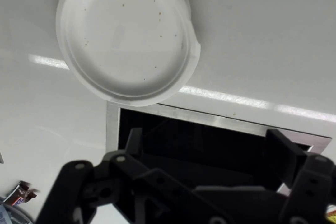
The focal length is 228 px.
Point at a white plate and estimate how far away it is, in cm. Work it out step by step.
Pixel: (127, 53)
Opposite edges: (62, 53), (200, 53)
Size in the image = 200 - 62 = 138 px
Actual size: about 15.6 cm
Depth = focal length * actual size / size in the image = 228 * 15.6 / 138 = 25.8 cm
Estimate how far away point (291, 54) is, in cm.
23.4
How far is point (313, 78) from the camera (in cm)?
24.5
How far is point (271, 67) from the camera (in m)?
0.244
